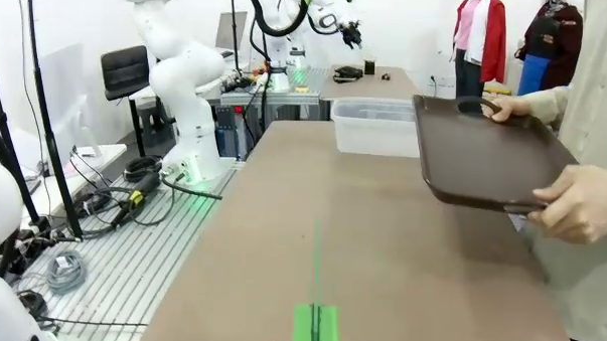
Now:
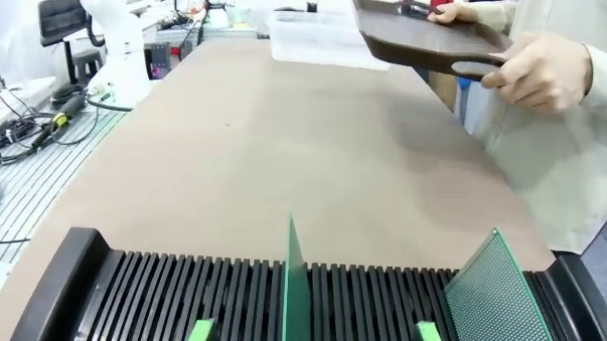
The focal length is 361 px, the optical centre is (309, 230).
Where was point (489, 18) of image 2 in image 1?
[542, 110]
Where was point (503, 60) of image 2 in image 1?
[546, 203]
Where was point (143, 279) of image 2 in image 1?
out of view
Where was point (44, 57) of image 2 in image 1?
[108, 109]
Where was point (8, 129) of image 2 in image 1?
[85, 201]
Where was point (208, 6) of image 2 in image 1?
[270, 70]
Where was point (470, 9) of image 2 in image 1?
[524, 104]
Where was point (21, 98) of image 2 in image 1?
[95, 167]
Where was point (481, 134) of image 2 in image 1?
[529, 231]
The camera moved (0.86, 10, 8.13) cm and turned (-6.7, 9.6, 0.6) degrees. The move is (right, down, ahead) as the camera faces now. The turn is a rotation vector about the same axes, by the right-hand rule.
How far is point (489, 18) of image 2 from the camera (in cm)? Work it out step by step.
Same point in image 1: (542, 110)
Lens distortion: too large to triangulate
Depth ≈ 58.8 cm
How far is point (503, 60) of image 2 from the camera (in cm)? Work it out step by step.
Same point in image 1: (546, 203)
Lens distortion: too large to triangulate
Depth ≈ 32.1 cm
